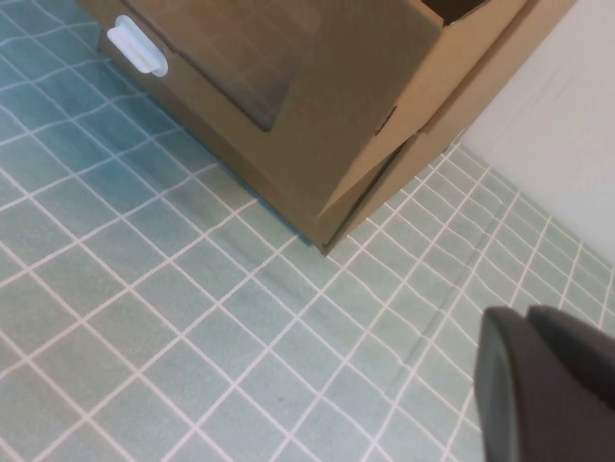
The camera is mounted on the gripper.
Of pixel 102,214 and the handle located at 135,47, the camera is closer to the handle located at 135,47.
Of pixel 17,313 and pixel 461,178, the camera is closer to pixel 17,313.
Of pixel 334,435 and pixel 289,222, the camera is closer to pixel 334,435.
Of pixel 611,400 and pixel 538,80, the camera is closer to pixel 611,400.
